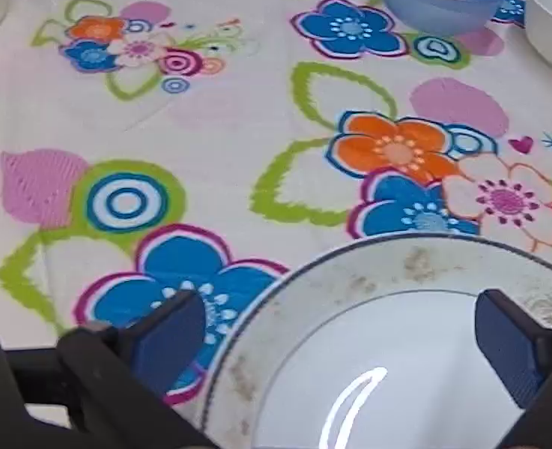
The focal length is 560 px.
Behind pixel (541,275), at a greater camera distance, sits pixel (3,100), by 9 centimetres.
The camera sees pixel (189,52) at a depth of 33 centimetres.
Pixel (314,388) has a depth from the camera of 19 centimetres.
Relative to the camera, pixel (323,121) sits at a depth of 30 centimetres.
